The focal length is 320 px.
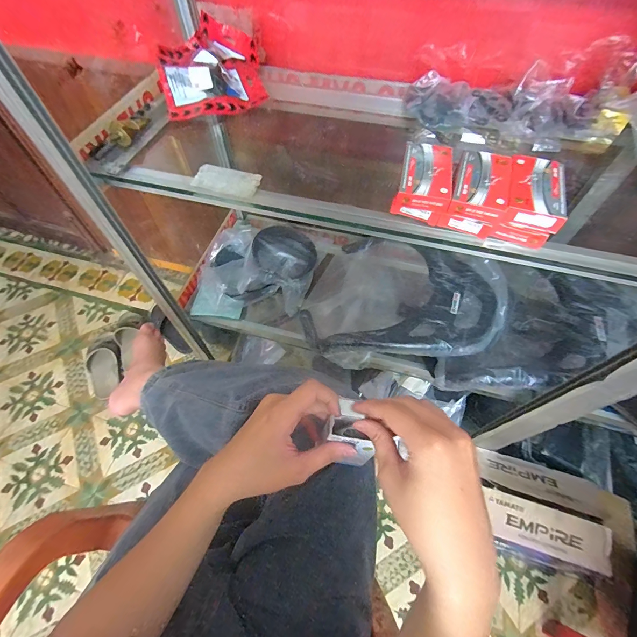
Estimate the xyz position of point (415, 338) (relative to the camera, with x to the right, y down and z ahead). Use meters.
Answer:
(0.184, 0.038, 0.614)

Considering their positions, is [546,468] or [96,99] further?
[546,468]

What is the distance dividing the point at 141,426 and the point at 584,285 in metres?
1.28

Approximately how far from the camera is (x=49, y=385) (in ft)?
3.77

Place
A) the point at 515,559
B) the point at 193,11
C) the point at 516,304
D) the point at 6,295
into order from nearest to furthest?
the point at 193,11 → the point at 516,304 → the point at 515,559 → the point at 6,295

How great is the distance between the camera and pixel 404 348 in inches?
24.00

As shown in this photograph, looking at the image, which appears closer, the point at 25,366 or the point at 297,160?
the point at 297,160

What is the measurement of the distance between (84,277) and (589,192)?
1.73 m

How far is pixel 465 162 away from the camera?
0.38 metres

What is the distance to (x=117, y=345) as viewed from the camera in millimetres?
1175

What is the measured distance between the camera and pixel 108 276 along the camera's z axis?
1397 millimetres

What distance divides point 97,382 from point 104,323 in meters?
0.27

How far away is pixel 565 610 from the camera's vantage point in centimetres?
81.9

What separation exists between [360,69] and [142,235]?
2.819 ft

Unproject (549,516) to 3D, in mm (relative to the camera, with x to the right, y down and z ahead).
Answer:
(523, 447, 729)

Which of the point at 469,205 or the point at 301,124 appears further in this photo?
the point at 301,124

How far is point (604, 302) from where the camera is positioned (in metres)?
0.62

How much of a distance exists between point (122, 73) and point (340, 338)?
0.55m

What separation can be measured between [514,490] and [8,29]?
1.13m

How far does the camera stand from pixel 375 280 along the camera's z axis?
2.448 ft

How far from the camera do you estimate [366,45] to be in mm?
747

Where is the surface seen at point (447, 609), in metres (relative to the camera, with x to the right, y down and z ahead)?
(0.086, 0.193, 0.214)

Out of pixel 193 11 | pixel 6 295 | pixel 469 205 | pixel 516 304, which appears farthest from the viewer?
pixel 6 295
